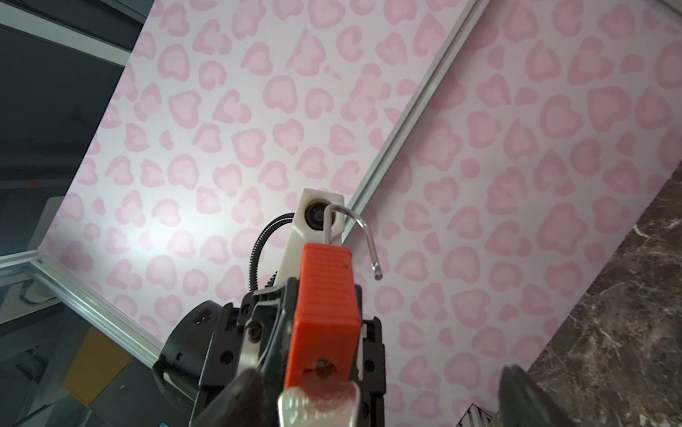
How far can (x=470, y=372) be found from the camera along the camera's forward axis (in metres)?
0.61

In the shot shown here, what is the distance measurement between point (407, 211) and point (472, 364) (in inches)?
11.95

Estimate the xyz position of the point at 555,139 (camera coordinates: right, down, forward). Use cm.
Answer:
(38.1, -12.3, 52.5)

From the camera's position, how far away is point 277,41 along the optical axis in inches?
24.57

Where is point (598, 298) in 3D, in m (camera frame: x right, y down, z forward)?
(0.386, 0.118, 0.443)

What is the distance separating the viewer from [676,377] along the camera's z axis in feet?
0.96

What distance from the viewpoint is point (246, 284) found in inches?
27.31

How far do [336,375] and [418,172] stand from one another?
1.620 feet

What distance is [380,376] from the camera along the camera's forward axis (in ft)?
0.67

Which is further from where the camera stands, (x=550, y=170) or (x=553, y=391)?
(x=550, y=170)

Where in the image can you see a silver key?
(319, 420)

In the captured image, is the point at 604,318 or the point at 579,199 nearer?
the point at 604,318

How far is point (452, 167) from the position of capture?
1.885ft

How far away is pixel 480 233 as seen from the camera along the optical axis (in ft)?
1.89

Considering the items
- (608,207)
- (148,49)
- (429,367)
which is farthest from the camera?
(148,49)

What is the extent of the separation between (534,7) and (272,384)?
0.65 meters

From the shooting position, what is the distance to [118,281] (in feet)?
2.48

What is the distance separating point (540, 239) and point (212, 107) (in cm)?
67.4
